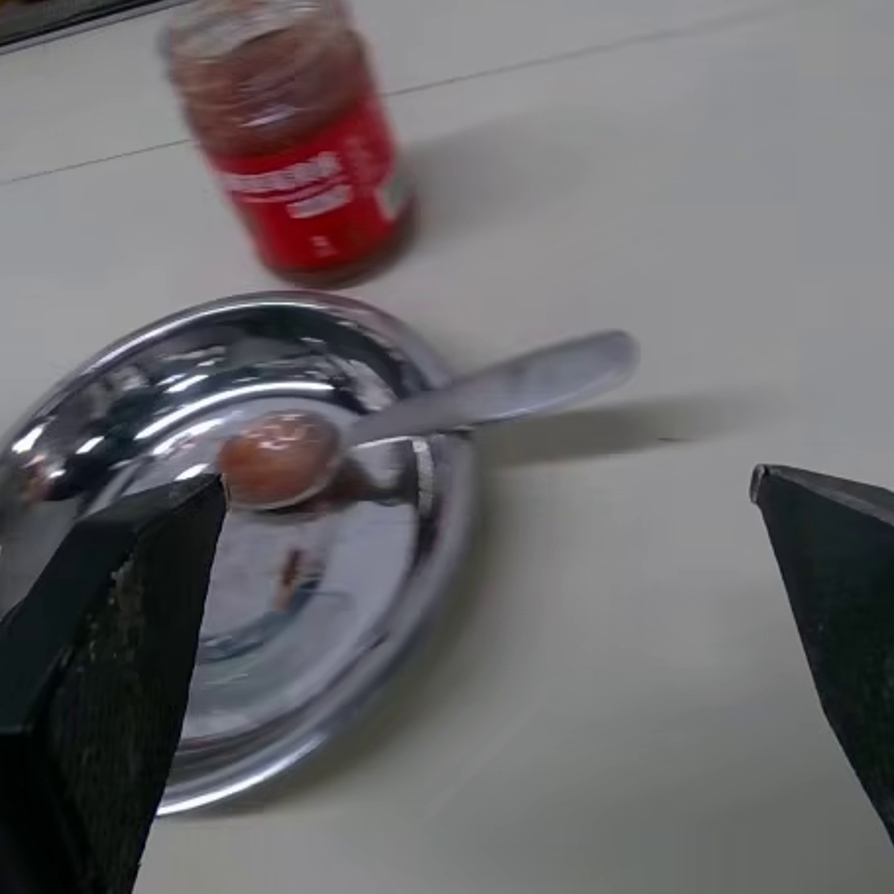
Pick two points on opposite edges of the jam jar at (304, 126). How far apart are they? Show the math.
Physical size ~ 5.3 cm
Endpoints: (209, 161), (379, 99)
Apparent size = sqrt((379 - 209)**2 + (161 - 99)**2) = 181 px
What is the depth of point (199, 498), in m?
0.093
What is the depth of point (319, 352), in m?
0.220
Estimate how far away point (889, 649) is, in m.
0.074
